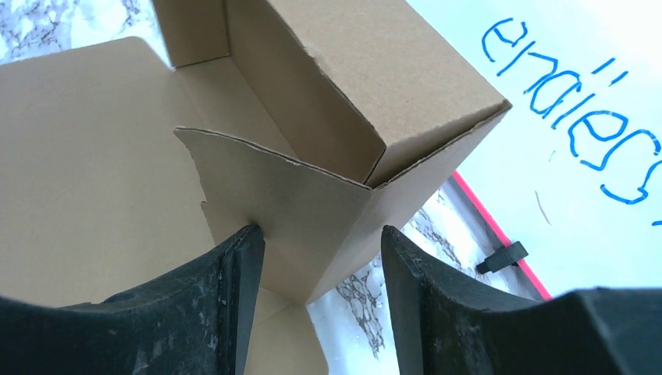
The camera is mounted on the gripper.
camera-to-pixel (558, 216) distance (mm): 258
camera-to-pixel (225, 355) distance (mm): 96
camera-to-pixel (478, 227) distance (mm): 312
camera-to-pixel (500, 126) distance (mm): 284
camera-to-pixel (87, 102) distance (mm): 298
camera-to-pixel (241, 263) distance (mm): 112
